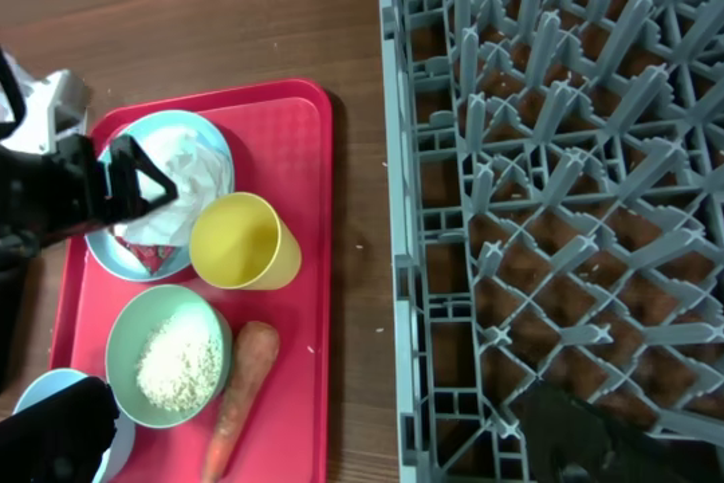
If I flick the cup located at <244, 248> sideways toward whichever left-or-right border of the image is farthest, does it go right or left?
Answer:
right
To tap the carrot located at <256, 344> on the edge farthest from the gripper, which edge should the gripper aim for, left or right as seen by the camera?
Answer:
left
Are both of these false from the camera's view: 'the carrot located at <256, 344> is left of the gripper' and 'the gripper is right of the carrot located at <256, 344>'?
Answer:
no
To approach the cup located at <244, 248>, should a gripper at the image's centre head right or left in the picture?
Answer:
left
If I poke the pale green bowl located at <164, 301> on its left side, will it slide toward the centre of the photo?
Answer:
yes
In a left-to-right mirrored copy of this picture, which half holds the part of the pale green bowl located at <164, 301>: left or right?
Answer:
right
